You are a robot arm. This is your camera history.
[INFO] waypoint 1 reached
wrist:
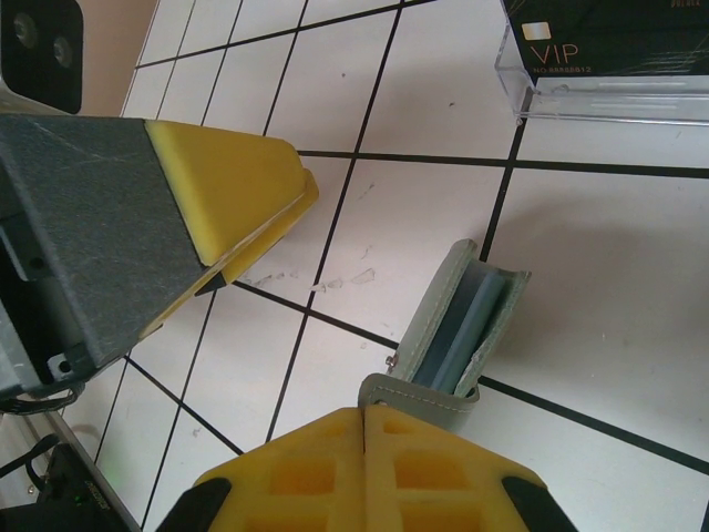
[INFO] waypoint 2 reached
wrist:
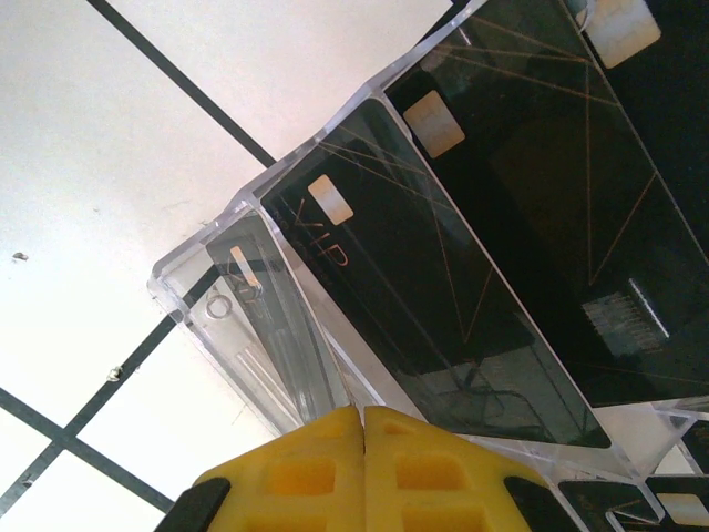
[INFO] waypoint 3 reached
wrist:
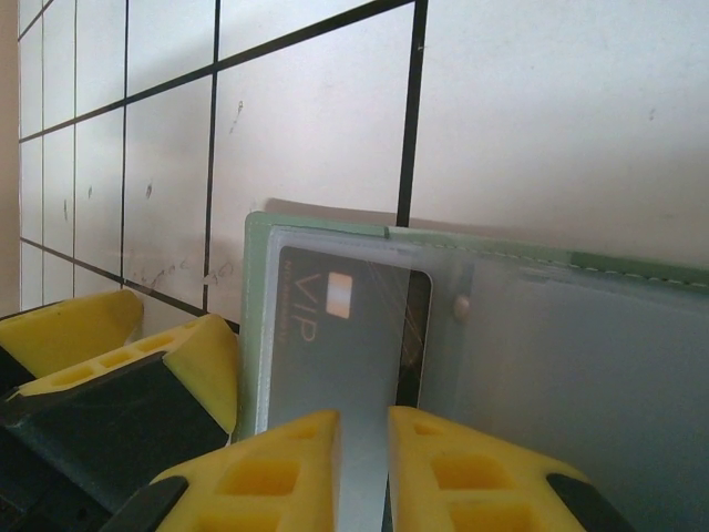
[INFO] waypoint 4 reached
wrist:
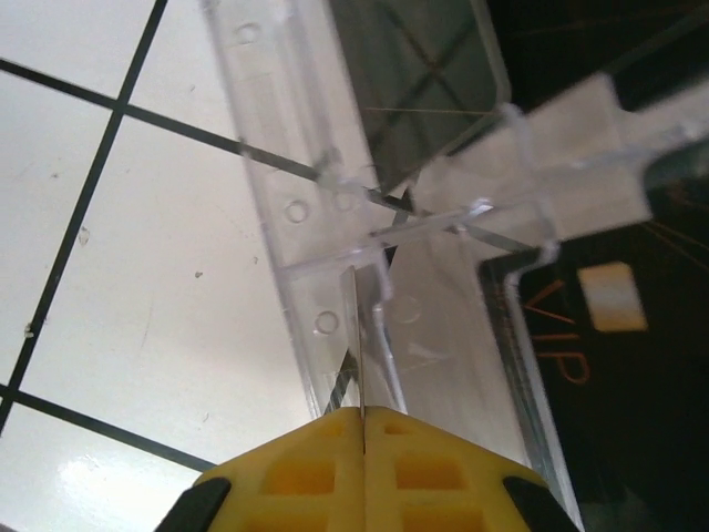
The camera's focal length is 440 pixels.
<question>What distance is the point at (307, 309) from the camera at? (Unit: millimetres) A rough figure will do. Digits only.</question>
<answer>140</answer>
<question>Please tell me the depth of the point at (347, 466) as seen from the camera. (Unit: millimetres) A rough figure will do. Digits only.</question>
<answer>67</answer>
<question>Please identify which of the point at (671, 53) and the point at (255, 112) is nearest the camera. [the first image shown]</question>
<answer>point at (671, 53)</answer>
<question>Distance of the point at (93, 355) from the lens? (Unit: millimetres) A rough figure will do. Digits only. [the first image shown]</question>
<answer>101</answer>
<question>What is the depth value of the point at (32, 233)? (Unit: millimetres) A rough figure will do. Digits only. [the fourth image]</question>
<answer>143</answer>
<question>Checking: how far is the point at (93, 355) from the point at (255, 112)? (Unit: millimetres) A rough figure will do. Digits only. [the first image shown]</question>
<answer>288</answer>
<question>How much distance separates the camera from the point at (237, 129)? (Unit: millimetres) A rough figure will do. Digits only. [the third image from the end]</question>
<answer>140</answer>
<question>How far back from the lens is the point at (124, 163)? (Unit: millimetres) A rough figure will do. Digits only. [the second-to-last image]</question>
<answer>244</answer>
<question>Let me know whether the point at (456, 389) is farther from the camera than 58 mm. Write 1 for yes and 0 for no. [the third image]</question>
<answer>1</answer>
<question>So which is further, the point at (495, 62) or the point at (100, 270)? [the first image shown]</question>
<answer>point at (495, 62)</answer>
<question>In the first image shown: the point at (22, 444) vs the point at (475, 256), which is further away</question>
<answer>point at (22, 444)</answer>
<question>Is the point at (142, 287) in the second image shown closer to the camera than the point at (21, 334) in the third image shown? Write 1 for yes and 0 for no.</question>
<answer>1</answer>
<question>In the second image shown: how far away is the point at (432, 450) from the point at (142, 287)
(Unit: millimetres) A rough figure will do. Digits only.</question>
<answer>99</answer>
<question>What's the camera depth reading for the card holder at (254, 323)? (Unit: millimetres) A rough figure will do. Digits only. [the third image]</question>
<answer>145</answer>
